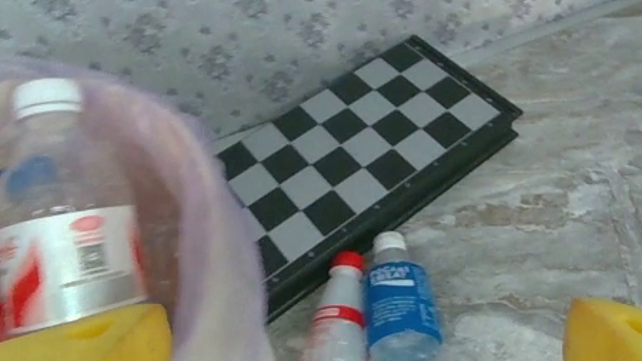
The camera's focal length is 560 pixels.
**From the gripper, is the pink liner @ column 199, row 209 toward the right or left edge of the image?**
Left

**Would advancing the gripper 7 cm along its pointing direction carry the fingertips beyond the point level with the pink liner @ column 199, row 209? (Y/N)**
N

